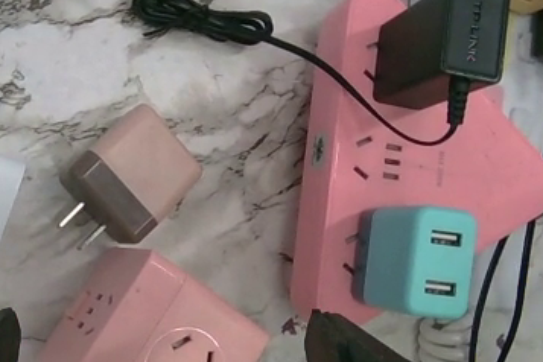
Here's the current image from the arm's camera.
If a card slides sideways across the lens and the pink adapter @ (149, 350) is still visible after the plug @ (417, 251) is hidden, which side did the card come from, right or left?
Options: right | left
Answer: right
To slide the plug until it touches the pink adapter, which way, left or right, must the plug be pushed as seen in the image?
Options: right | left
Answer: left
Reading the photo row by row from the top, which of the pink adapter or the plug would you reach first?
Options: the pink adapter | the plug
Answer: the plug
